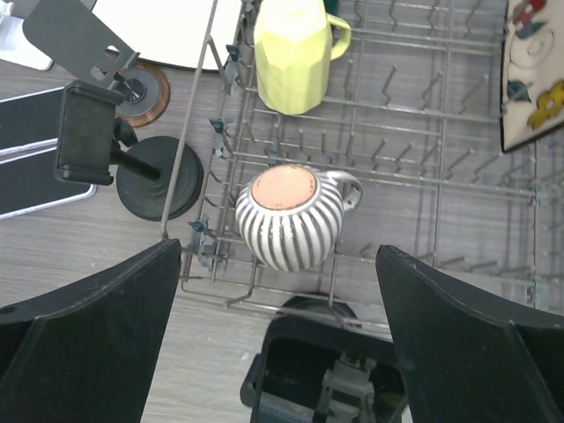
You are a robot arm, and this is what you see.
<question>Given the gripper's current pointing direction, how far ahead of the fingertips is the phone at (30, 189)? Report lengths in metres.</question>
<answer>0.222 metres in the pointing direction.</answer>
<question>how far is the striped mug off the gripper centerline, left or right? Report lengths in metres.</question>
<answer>I'd say 0.009 metres right.</answer>
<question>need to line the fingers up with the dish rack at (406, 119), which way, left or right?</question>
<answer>The dish rack? right.</answer>
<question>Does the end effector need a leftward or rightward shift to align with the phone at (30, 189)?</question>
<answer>I'd say left.</answer>
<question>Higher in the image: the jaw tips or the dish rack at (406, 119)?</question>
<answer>The dish rack at (406, 119) is higher in the image.</answer>
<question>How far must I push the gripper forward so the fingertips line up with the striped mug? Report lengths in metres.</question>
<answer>Something like 0.104 metres.</answer>
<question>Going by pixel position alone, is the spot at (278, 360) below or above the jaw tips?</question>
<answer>The spot at (278, 360) appears below the jaw tips in the photo.</answer>
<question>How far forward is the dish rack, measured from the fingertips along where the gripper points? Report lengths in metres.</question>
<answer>Something like 0.291 metres.</answer>
